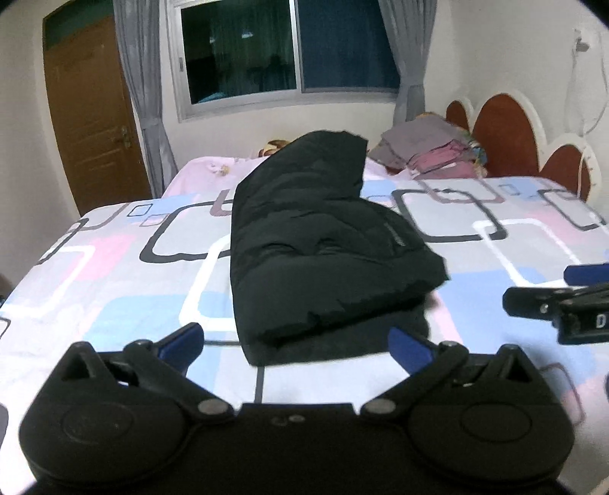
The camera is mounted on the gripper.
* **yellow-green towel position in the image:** yellow-green towel not visible
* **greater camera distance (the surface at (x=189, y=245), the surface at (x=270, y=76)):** the surface at (x=270, y=76)
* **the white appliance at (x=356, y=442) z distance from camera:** no white appliance in view
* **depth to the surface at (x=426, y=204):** 0.63 m
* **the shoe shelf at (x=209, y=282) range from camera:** shoe shelf not visible
